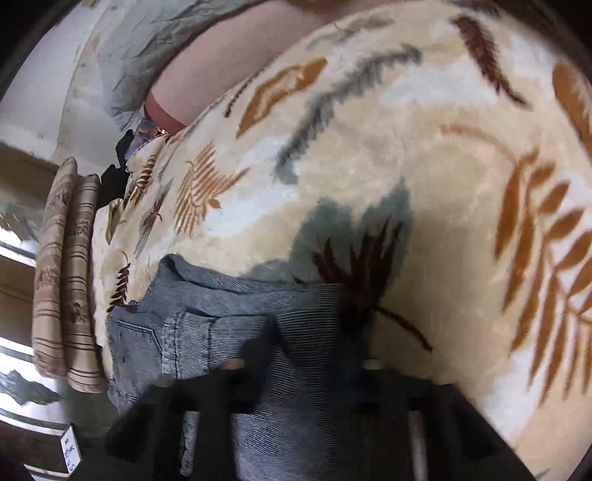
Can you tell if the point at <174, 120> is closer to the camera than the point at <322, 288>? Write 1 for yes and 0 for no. 0
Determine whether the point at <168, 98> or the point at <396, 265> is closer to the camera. the point at <396, 265>
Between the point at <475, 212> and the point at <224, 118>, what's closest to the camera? the point at <475, 212>
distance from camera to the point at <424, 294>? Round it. 10cm
